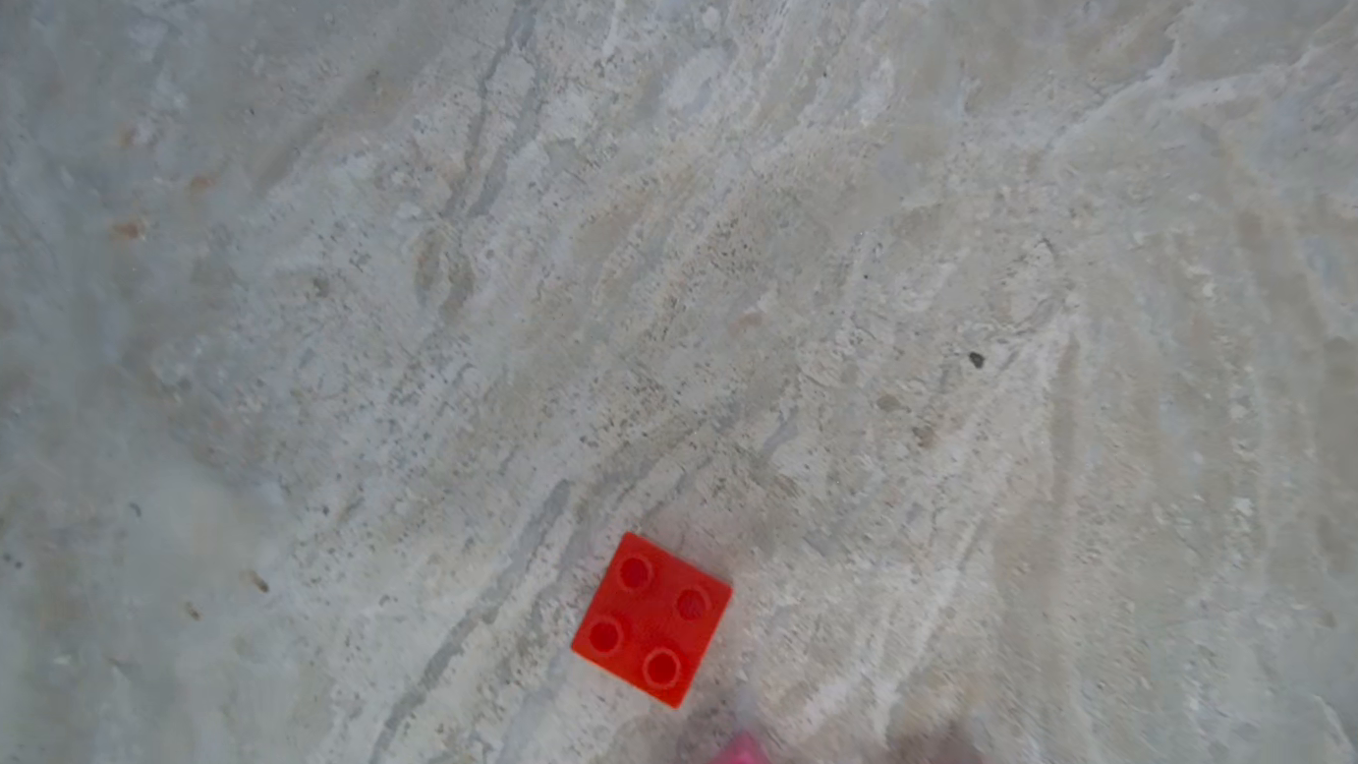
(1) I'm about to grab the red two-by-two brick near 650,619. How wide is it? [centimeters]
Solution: 3.1 centimeters
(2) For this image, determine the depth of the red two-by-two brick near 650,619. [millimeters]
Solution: 166 millimeters
